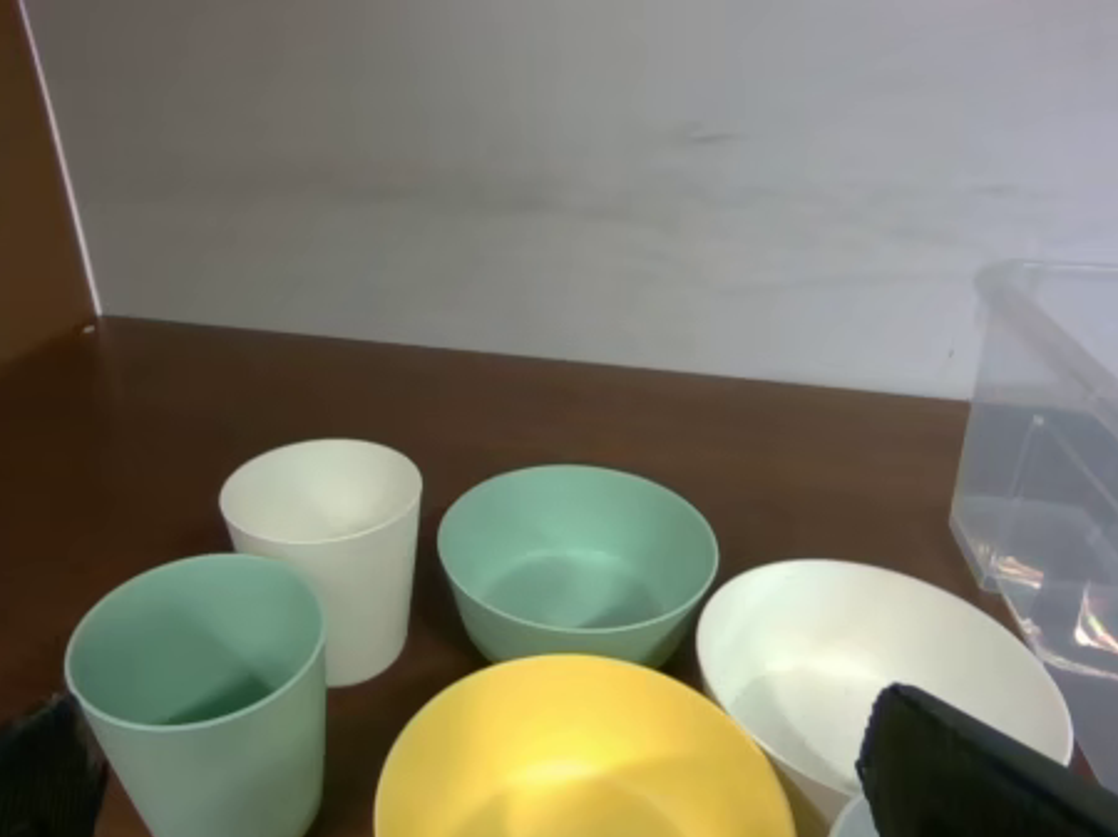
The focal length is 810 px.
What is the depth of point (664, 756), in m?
0.278
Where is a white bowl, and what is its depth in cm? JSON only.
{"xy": [821, 632], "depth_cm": 34.1}
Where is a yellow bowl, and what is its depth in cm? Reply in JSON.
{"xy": [577, 783], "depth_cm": 28.7}
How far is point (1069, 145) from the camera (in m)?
0.489
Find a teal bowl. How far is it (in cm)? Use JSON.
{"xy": [577, 550], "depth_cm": 40.9}
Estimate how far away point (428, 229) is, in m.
0.621
